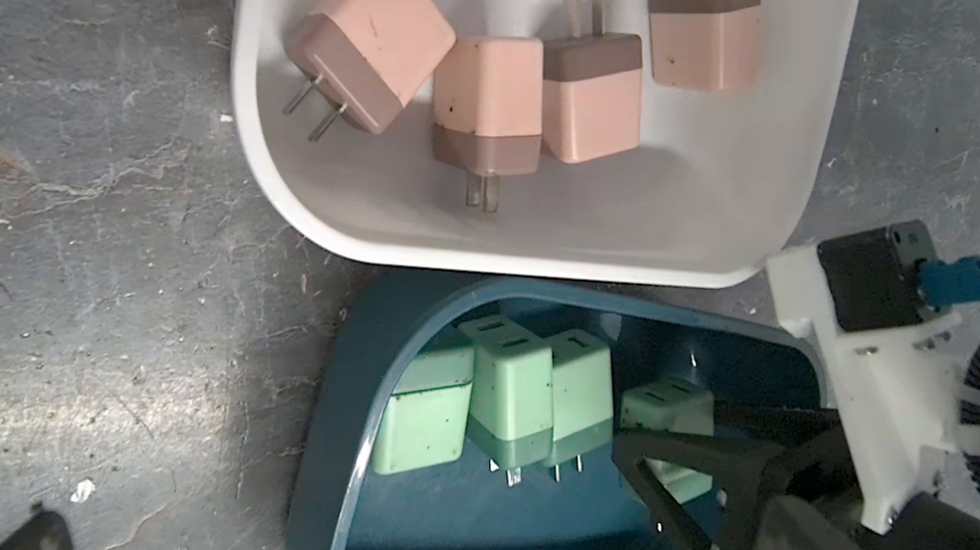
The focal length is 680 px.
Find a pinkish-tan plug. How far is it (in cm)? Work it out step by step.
Position in the image: (374, 35)
Edge pixels: (312, 10), (410, 100)
Span in pixels = √((410 − 312)² + (100 − 10)²) = 133 px
Physical span ≈ 4.3 cm
Distance = focal length × physical span ÷ span in pixels = 680 × 4.3 ÷ 133 = 22.0 cm
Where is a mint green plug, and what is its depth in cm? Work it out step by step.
Position in the image: (509, 424)
Edge pixels: (471, 402), (552, 394)
Span in pixels = √((552 − 471)² + (402 − 394)²) = 81 px
Physical span ≈ 3.3 cm
Distance = focal length × physical span ÷ span in pixels = 680 × 3.3 ÷ 81 = 27.7 cm
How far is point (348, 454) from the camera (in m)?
0.217
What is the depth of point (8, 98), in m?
0.207
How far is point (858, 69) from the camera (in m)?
0.386
